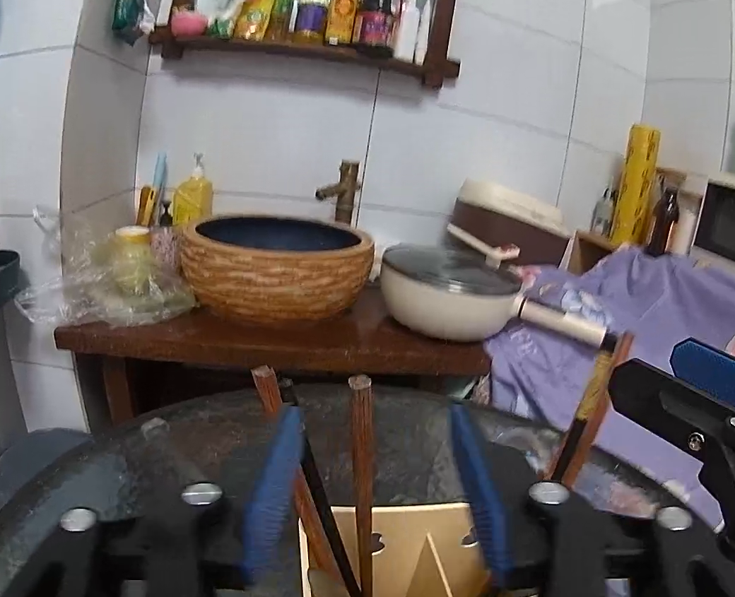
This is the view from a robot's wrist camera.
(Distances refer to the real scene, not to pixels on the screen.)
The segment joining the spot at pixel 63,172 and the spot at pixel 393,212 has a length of 80.1 cm.
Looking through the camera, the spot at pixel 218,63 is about 91.3 cm away.
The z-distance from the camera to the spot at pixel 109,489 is 34.4 cm.
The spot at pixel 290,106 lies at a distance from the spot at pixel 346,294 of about 53.3 cm.
